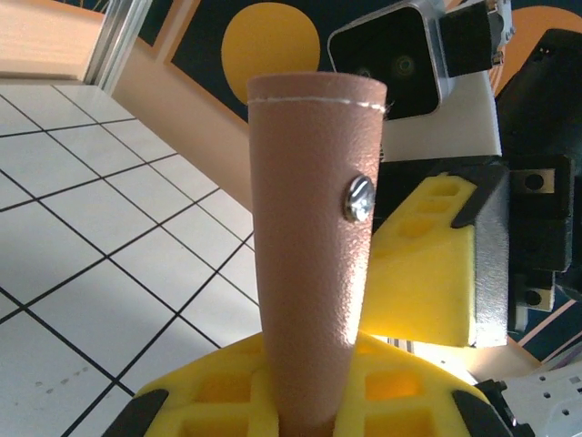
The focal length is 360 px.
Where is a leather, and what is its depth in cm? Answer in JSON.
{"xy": [314, 122], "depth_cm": 4.6}
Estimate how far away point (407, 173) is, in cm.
15.6
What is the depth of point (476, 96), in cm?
14.3
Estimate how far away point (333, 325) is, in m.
0.052
